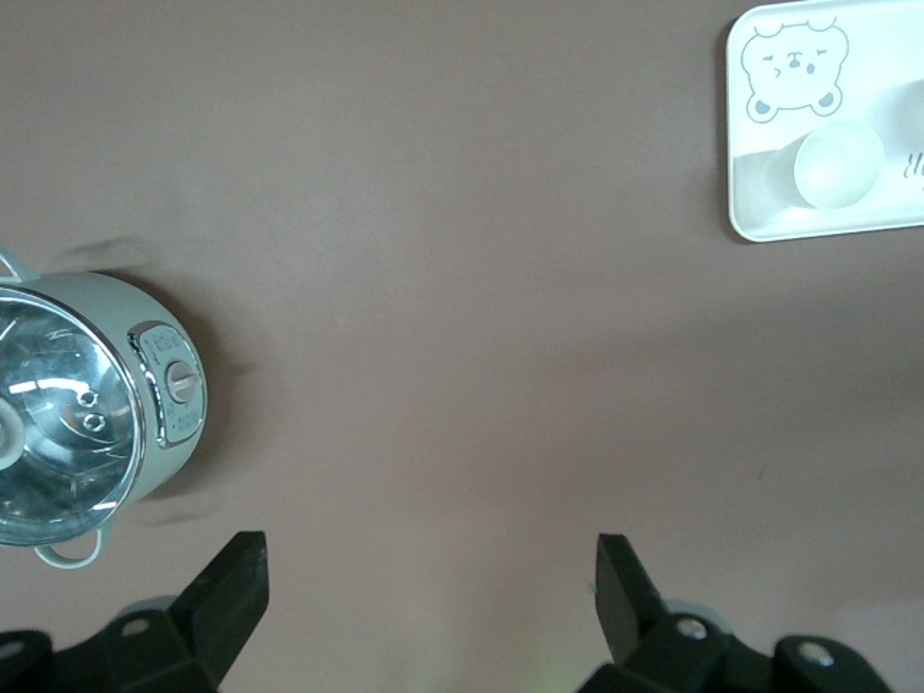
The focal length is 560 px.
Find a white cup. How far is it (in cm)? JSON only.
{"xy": [829, 169], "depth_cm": 49.7}
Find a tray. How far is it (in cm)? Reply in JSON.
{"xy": [826, 72], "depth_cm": 54.6}
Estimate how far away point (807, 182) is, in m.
0.493
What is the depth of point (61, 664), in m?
0.101
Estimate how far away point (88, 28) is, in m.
0.553
